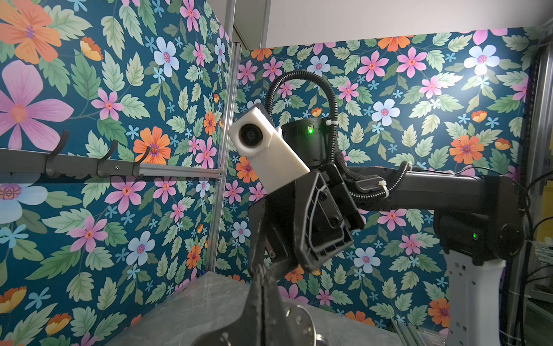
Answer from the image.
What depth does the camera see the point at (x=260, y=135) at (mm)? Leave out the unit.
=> 183
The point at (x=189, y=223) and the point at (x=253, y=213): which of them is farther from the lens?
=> point at (x=189, y=223)
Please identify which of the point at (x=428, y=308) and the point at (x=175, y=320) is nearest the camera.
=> point at (x=175, y=320)
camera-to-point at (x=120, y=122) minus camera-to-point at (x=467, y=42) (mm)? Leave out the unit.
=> -181
